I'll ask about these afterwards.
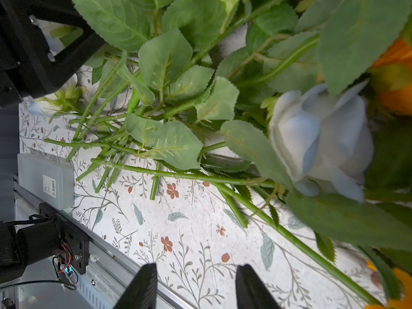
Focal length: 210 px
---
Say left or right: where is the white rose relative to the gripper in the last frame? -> Right
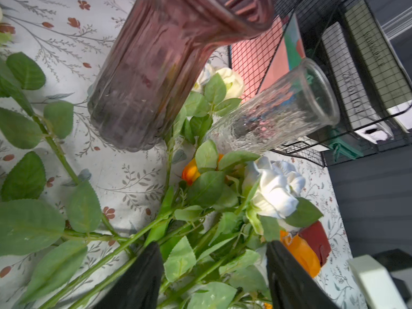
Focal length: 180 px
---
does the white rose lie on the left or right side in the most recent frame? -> Right
